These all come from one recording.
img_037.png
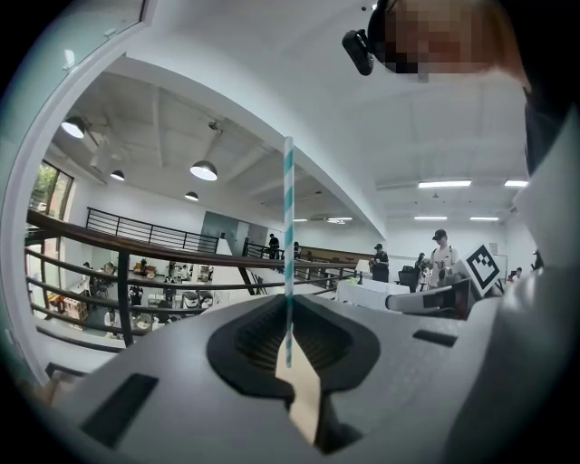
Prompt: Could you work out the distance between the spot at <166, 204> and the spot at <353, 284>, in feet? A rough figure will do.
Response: 22 feet

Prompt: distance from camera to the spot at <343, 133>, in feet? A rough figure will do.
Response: 7 feet

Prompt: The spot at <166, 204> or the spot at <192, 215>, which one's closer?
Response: the spot at <166, 204>

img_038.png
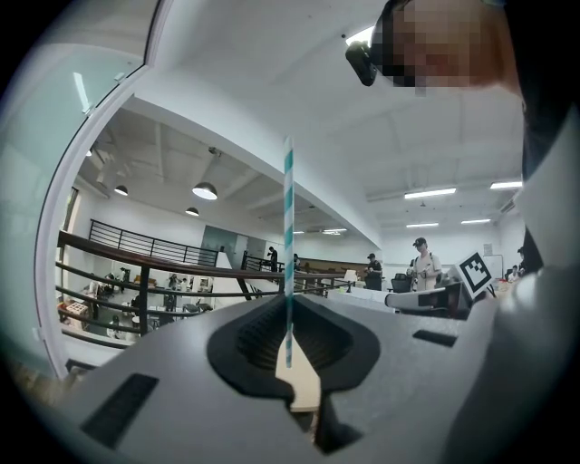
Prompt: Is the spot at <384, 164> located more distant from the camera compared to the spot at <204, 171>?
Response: no

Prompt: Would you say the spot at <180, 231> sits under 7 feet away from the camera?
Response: no

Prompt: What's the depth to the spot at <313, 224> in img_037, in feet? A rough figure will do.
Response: 26 feet

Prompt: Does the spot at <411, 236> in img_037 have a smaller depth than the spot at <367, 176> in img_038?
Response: no

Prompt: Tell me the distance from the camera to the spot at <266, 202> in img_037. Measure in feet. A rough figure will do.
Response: 24 feet

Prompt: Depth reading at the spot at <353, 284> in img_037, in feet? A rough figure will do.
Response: 6 feet

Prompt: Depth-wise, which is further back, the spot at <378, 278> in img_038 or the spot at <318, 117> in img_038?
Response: the spot at <378, 278> in img_038

